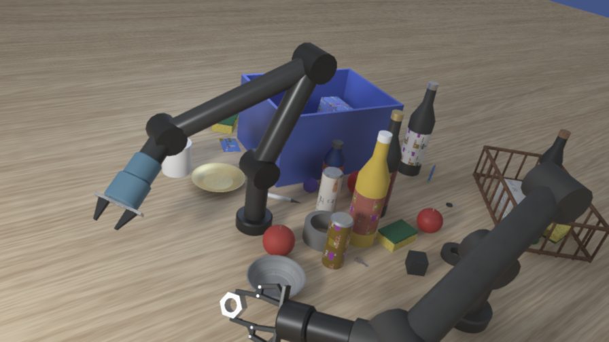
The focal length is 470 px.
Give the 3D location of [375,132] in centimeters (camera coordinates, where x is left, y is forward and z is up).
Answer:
(-21.3, 141.3, 11.5)

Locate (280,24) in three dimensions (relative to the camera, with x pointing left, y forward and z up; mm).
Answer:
(142, 2782, 868)

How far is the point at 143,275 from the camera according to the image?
0.99 m

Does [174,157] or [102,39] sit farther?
[102,39]

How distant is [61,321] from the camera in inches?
34.25

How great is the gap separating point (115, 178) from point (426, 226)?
76.1cm

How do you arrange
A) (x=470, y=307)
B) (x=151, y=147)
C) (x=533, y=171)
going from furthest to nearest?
(x=151, y=147), (x=533, y=171), (x=470, y=307)

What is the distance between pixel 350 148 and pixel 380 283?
46.2 centimetres

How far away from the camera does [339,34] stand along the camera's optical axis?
276.3 centimetres

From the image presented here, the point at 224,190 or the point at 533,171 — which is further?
the point at 224,190

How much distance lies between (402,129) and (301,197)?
2.114 feet

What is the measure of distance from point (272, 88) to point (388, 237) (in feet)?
1.53

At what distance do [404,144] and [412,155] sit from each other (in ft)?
0.14

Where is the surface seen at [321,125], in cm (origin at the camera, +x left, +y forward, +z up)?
(-4.8, 129.4, 12.6)

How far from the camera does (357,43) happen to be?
266.0 centimetres

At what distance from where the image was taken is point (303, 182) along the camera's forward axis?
1.38 metres

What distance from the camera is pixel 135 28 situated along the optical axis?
2340 millimetres

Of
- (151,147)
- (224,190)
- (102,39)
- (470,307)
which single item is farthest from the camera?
(102,39)

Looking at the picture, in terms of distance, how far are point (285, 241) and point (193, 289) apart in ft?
0.73

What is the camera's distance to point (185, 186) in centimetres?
127.9

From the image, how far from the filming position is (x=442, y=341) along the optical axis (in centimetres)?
95.5

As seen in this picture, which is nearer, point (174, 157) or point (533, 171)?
point (533, 171)

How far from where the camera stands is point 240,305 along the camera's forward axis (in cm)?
78.9
